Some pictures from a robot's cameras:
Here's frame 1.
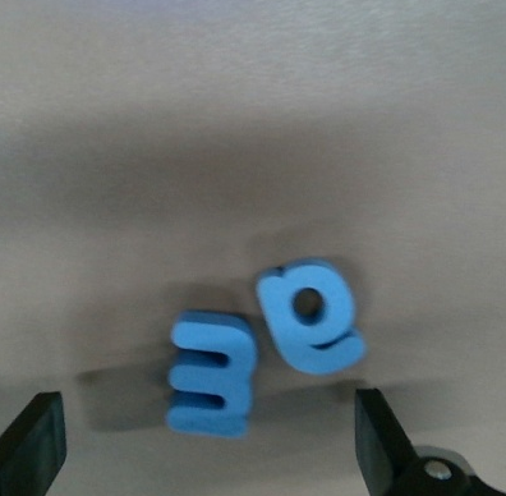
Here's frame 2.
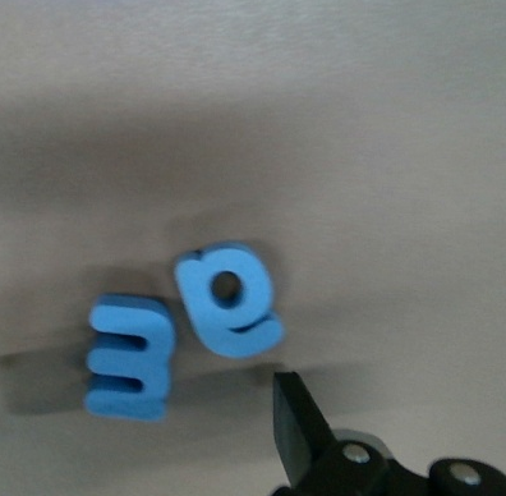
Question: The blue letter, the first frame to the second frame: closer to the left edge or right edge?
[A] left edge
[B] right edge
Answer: A

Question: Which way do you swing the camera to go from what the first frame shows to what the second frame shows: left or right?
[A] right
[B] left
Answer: A

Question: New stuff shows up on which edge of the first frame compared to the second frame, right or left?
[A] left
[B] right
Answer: A

